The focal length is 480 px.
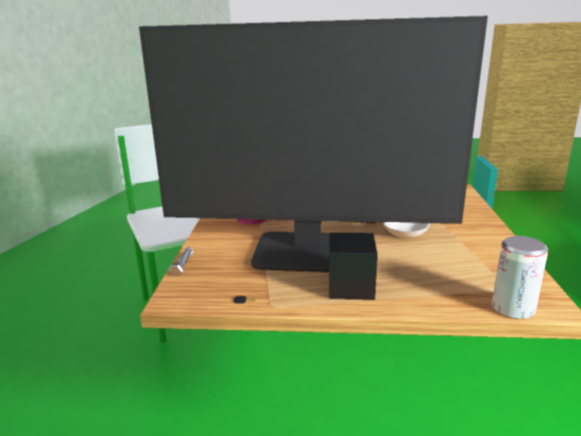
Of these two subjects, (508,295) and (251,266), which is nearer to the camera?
(508,295)

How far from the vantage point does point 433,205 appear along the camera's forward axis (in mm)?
953

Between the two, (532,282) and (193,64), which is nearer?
(532,282)

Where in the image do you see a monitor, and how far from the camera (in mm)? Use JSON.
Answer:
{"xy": [314, 123], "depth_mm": 916}

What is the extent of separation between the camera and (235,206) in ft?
3.276

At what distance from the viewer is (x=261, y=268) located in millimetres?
955

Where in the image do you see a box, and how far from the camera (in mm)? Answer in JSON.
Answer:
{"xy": [352, 266], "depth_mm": 827}

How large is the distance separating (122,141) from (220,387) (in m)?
1.103

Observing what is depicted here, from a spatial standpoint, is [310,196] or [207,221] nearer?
[310,196]

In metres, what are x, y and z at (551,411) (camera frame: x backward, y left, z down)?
(-1.676, -0.892, 0.660)

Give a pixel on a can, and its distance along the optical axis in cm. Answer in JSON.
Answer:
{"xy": [518, 277], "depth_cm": 76.2}

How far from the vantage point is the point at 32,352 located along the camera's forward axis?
200.8 cm

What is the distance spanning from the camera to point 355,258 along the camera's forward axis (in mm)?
821

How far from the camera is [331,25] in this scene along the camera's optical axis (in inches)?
33.39

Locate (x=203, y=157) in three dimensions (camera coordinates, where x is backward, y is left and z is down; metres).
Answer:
(-0.965, 0.174, -0.121)

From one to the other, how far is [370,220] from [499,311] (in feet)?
0.964

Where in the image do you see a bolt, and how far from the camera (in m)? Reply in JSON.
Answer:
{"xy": [181, 263], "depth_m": 0.954}

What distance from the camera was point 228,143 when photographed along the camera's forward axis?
0.949 meters

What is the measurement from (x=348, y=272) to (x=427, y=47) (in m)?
0.412

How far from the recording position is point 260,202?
0.989m

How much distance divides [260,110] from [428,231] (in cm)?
48.2
